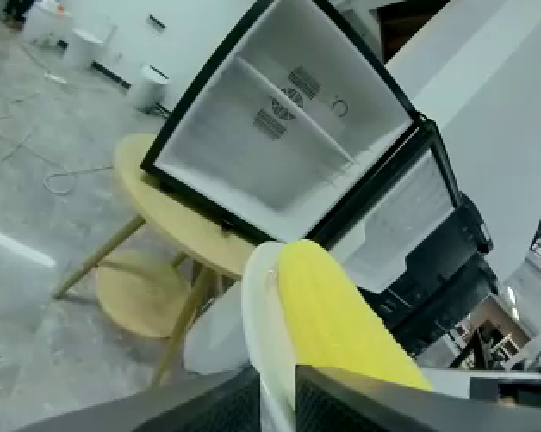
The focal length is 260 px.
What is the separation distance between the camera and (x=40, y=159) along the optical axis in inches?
48.91

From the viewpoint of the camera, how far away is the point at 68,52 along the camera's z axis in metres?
2.490

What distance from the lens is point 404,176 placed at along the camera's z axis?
54.8 centimetres

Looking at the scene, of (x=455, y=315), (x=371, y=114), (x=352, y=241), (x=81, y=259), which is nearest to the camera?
(x=352, y=241)

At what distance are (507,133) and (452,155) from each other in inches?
11.20

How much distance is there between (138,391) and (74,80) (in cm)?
315.9

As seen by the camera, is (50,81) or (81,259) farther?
(50,81)

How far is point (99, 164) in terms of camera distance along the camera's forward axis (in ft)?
5.318

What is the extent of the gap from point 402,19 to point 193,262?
299.2cm

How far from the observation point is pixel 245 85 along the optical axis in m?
0.638

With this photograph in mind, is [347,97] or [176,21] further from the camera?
[176,21]

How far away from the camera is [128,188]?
0.454m

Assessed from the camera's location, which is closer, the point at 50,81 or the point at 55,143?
the point at 55,143

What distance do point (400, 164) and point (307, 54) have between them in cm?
36.5

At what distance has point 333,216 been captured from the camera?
0.612 meters

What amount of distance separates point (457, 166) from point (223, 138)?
735 mm

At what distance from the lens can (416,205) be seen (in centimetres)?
66.8

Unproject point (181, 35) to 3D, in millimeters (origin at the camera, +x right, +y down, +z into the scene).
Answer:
(-1163, -2416, 3039)

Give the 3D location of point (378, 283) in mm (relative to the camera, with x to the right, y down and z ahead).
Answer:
(346, 212, 778)

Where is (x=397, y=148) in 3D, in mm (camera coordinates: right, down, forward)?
(286, -157, 554)

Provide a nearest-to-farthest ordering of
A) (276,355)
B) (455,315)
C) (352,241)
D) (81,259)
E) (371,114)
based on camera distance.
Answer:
(276,355)
(352,241)
(371,114)
(81,259)
(455,315)

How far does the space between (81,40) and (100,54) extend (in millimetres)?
490

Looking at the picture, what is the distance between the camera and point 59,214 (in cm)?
109.3
